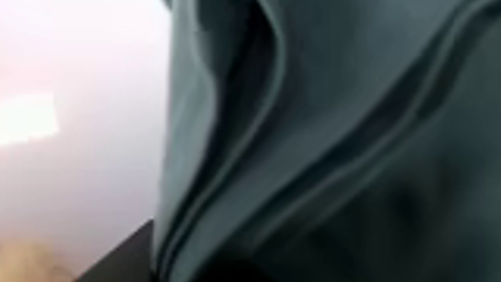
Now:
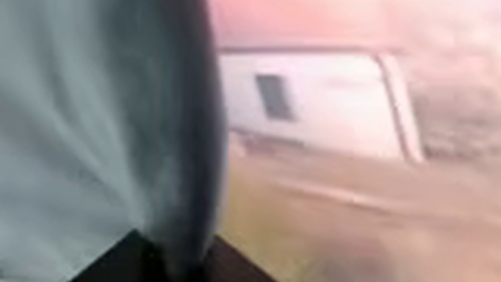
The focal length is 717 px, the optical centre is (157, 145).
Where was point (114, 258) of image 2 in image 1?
on the gripper
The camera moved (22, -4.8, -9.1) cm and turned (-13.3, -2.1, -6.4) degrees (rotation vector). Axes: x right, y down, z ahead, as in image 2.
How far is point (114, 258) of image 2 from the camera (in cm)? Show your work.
Match in image 1: it moves with the camera, so can't triangulate
Depth by eye: about 14.0 cm
